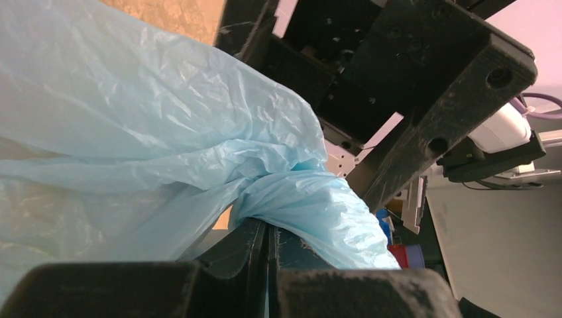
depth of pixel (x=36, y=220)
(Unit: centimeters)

17.6

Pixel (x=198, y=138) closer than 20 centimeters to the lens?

yes

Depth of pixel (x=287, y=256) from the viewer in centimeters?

7.9

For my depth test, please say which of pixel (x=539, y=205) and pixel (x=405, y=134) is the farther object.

pixel (x=539, y=205)

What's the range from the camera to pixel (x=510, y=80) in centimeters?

10.4

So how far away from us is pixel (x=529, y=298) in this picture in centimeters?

205.6

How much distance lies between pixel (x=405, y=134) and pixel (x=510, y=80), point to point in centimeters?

4.1

